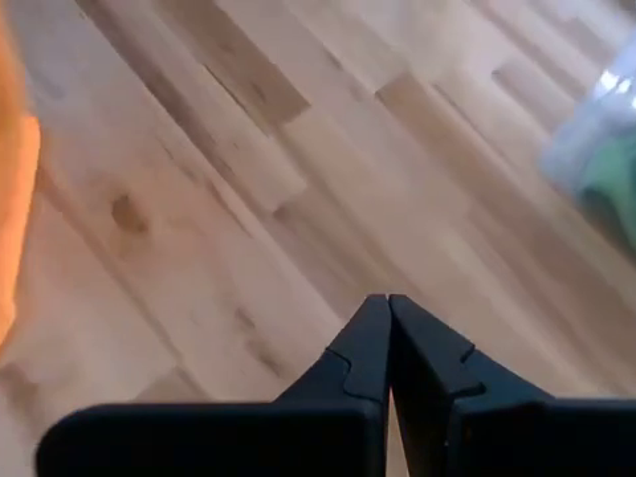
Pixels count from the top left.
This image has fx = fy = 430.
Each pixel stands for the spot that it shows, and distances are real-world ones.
**Quick check: how far is the point at 217,297 from the point at 339,37?**
Around 22.9 cm, point to point.

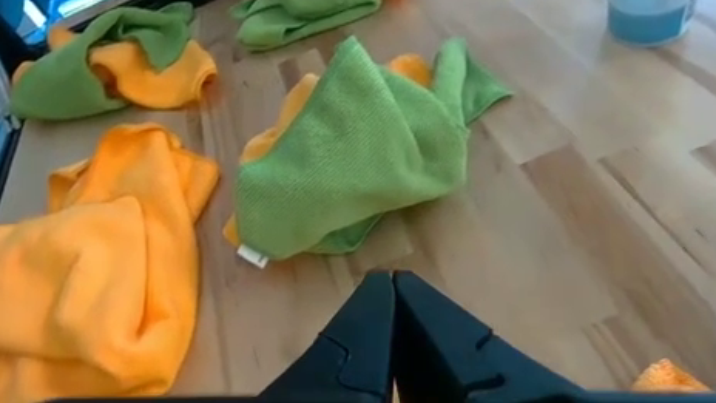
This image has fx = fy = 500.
**Quick check: how far is the point at 25,132 from the point at 466,111?**
Around 51.5 cm, point to point.

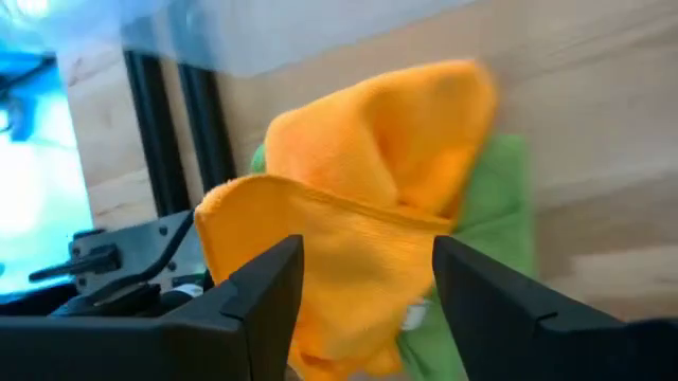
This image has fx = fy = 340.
**Quick check: how far is the point at 510,16 from the point at 360,96?**
Around 11.8 cm, point to point.

